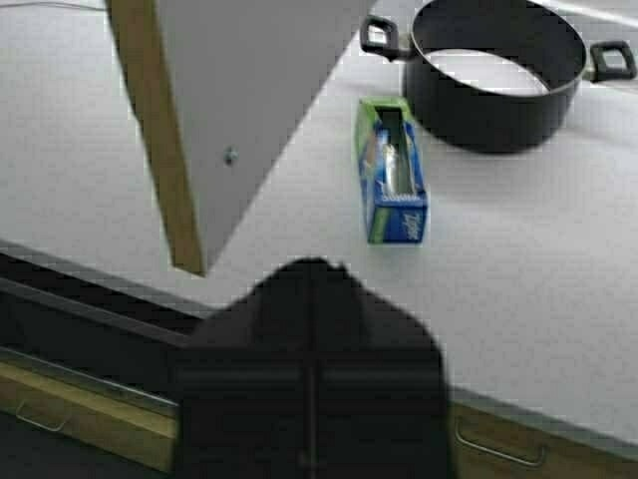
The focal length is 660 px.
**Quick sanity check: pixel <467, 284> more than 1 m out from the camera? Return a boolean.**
False

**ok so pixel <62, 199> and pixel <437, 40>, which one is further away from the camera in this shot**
Pixel <437, 40>, it's more distant.

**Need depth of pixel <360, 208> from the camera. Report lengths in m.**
Around 0.735 m.

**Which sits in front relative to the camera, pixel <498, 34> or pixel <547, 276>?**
Pixel <547, 276>, by the look of it.

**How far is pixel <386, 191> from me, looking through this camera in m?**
About 0.685 m.

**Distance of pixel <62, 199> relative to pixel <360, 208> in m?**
They're about 0.329 m apart.

